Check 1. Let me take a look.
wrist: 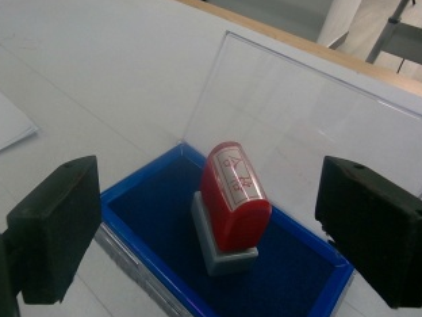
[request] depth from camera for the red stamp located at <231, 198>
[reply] 5.3 in
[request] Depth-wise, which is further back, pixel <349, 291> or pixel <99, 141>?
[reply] pixel <99, 141>
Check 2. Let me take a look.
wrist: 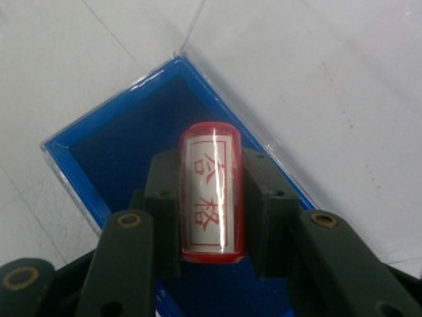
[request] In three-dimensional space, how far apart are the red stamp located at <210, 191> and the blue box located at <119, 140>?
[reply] 2.7 in
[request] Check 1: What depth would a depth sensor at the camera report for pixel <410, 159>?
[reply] 6.1 in
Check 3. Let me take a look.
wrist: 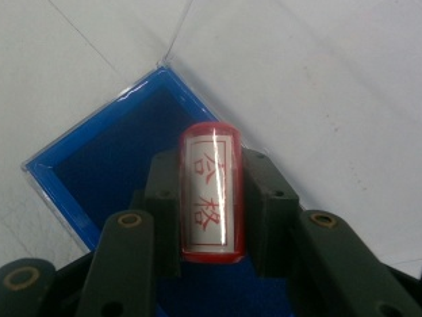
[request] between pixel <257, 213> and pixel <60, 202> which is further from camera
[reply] pixel <60, 202>
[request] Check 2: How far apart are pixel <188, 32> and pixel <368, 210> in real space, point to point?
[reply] 5.5 in
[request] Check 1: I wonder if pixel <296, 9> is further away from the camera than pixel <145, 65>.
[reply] yes
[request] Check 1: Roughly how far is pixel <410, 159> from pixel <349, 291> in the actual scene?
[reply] 3.2 in
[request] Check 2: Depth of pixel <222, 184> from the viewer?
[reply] 3.5 in
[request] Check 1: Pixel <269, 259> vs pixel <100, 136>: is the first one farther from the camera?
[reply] no
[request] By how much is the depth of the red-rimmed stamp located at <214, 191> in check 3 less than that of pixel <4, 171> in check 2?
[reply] 2.1 in
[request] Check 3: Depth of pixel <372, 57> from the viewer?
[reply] 7.5 in
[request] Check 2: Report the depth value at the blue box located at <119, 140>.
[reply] 5.4 in
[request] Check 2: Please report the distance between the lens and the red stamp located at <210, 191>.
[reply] 3.5 in
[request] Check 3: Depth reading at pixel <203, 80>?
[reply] 6.6 in
